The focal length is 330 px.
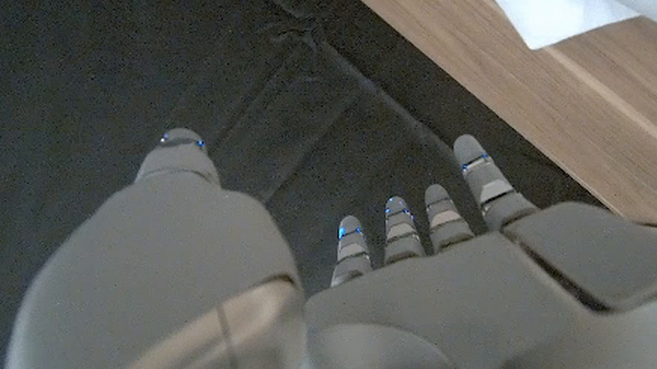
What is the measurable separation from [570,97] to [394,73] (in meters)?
0.213

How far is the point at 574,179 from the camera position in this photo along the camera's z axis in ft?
1.266

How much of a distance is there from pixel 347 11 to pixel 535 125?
281 mm

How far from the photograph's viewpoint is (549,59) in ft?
0.872

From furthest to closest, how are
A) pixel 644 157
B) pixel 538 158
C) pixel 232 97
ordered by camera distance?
pixel 232 97
pixel 538 158
pixel 644 157

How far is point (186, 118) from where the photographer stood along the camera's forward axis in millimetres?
504

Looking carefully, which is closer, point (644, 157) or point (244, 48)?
point (644, 157)

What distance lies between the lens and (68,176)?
544 millimetres

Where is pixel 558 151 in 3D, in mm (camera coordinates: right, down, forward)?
(271, -36, 374)

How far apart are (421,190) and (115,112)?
467 millimetres

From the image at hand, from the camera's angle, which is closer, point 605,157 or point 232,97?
point 605,157

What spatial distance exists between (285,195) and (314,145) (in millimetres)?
73

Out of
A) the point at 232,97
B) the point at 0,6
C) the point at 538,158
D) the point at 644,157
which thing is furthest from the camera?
the point at 0,6

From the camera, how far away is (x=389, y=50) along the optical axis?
44.6 centimetres

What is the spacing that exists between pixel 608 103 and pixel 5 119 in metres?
0.816

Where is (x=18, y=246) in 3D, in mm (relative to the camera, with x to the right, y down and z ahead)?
(-475, 88, 557)

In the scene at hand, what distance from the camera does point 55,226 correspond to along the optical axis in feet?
1.781

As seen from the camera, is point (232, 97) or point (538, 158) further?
point (232, 97)

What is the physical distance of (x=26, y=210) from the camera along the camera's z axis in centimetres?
55.9

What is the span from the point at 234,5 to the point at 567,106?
450 millimetres

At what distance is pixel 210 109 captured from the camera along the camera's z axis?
1.631ft

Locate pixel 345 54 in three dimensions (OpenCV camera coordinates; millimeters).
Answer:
(25, -164, 458)

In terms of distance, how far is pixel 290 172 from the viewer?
462mm
